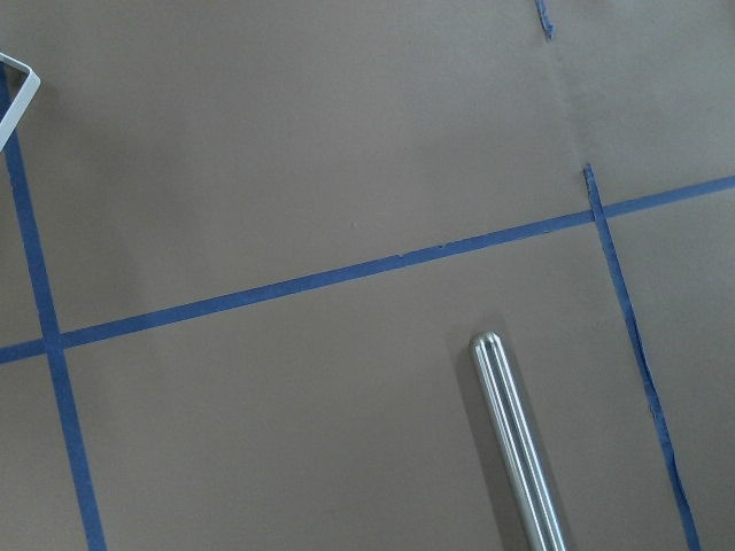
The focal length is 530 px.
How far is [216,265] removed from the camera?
359 millimetres

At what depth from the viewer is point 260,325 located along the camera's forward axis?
14.21 inches

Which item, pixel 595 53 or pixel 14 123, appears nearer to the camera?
pixel 14 123

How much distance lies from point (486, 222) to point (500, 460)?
174 mm

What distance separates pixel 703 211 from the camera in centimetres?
44.2

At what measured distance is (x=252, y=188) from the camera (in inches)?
14.58

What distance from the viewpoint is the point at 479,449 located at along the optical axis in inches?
14.99

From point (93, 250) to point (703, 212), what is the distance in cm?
46.8

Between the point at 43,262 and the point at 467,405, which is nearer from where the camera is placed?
the point at 43,262

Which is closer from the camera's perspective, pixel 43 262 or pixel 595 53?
pixel 43 262

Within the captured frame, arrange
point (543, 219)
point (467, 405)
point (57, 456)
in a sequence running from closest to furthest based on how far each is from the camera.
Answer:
point (57, 456) < point (467, 405) < point (543, 219)

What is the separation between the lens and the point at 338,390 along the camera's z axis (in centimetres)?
36.6

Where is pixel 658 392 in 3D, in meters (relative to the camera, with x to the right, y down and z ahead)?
(0.226, 0.088, 0.415)

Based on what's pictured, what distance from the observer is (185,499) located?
0.34 meters

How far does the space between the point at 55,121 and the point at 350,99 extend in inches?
7.84

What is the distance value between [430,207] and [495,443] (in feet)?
0.58

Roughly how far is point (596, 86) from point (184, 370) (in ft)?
1.26

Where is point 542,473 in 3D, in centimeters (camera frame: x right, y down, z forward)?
(12.3, 13.8, 37.7)

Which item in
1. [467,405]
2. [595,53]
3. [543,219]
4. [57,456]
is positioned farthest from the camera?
[595,53]

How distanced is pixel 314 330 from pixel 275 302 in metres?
0.03

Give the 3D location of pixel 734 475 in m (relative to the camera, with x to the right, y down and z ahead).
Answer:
(0.290, 0.156, 0.420)

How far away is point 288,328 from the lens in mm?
364

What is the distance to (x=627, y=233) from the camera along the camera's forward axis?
42.5 centimetres
